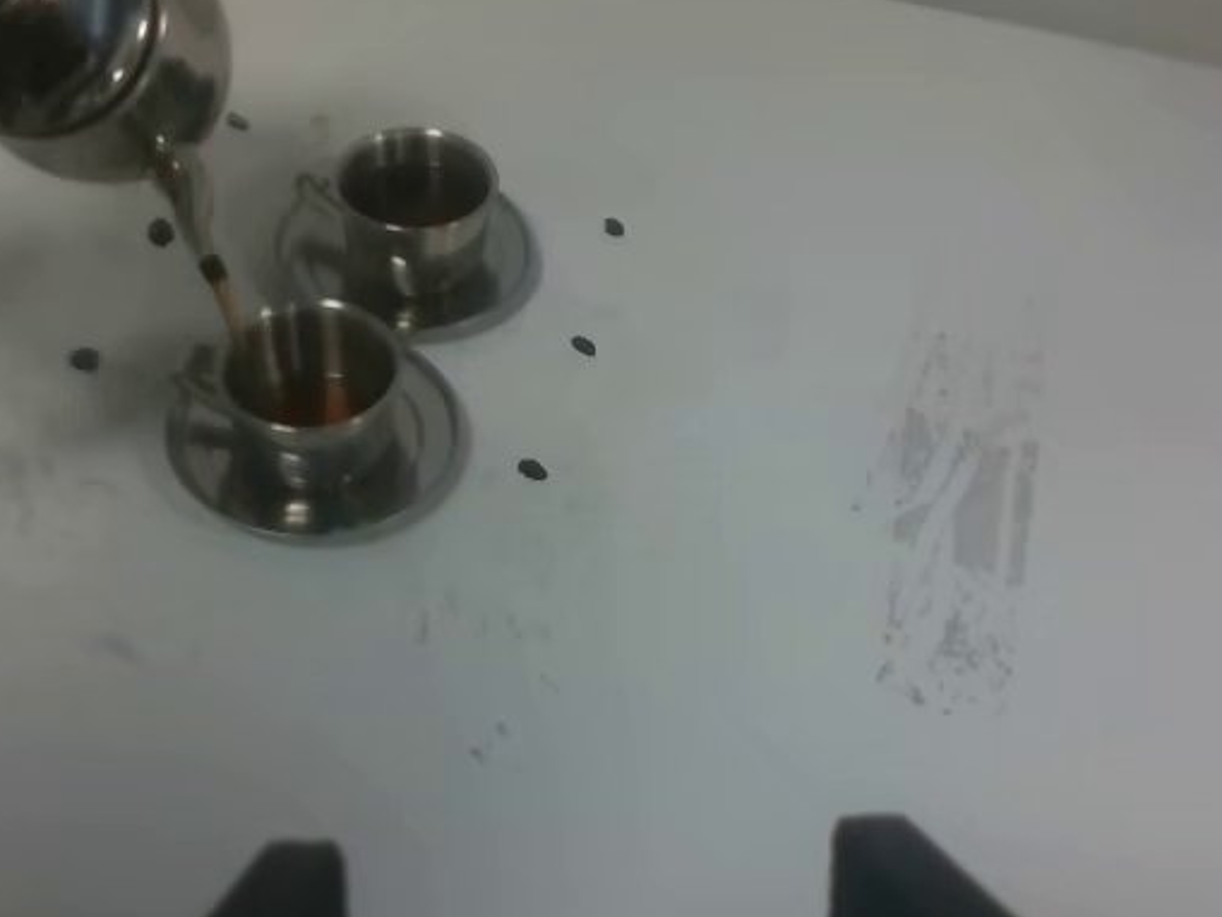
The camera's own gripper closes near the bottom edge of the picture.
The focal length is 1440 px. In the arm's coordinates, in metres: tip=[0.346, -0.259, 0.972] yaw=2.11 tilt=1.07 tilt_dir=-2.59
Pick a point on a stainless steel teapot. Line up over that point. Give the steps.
Stainless steel teapot: at (80, 42)
Going straight down, the gripper lands: below the image
Gap right in the image ≈ -0.111 m
Gap up in the image ≈ 0.264 m
Image right, in the arm's axes = (cos(yaw), sin(yaw)) = (cos(2.11), sin(2.11)) = (-0.513, 0.858)
Image up, in the arm's axes = (-sin(yaw), cos(yaw)) = (-0.858, -0.513)
Move = gap right × image right + gap up × image up = -0.111 × (-0.513, 0.858) + 0.264 × (-0.858, -0.513) = (-0.170, -0.231) m
Target = tip + move = (0.346, -0.259) + (-0.170, -0.231) = (0.176, -0.490) m
Distance to move = √((-0.170)² + (-0.231)²) = 0.287 m
Lined up to begin with (within 0.02 m)? 0.287 ≥ 0.02, so no
